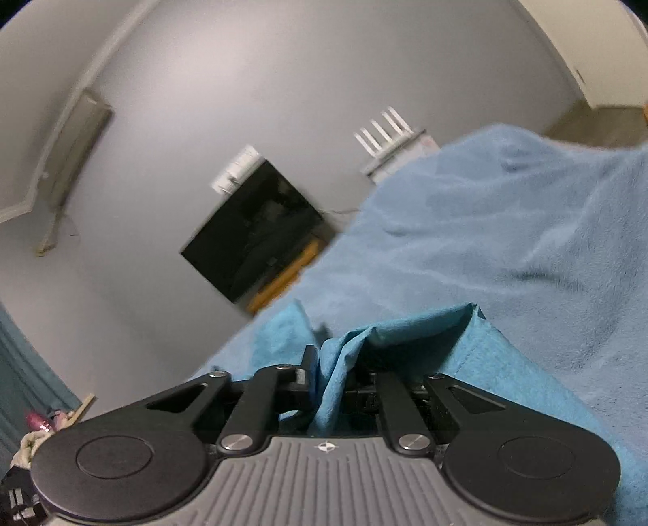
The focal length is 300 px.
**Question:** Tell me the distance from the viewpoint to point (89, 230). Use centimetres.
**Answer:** 185.0 centimetres

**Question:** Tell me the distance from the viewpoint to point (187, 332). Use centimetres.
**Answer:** 213.6 centimetres

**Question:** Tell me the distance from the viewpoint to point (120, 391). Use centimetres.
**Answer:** 180.0 centimetres

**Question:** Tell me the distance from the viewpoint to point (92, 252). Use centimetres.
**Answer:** 191.0 centimetres

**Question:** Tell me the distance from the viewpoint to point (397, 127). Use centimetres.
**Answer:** 158.7 centimetres

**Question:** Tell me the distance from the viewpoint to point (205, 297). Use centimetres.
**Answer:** 203.0 centimetres

